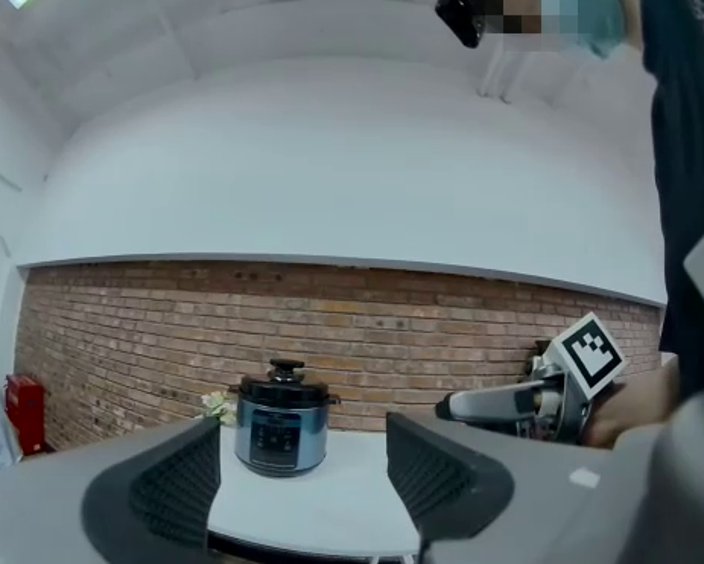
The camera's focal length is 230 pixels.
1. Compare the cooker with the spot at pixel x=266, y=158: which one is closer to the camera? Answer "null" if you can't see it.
The cooker.
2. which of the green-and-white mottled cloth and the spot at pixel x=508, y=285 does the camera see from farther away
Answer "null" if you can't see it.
null
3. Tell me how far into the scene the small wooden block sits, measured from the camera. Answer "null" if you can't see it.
null
